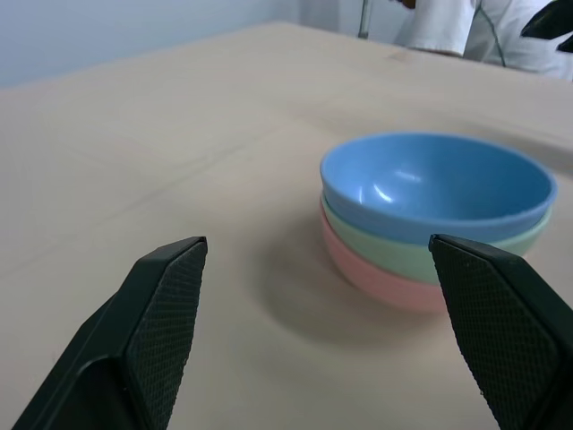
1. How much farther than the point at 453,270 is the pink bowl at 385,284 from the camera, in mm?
118 mm.
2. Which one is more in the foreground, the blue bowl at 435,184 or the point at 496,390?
The point at 496,390.
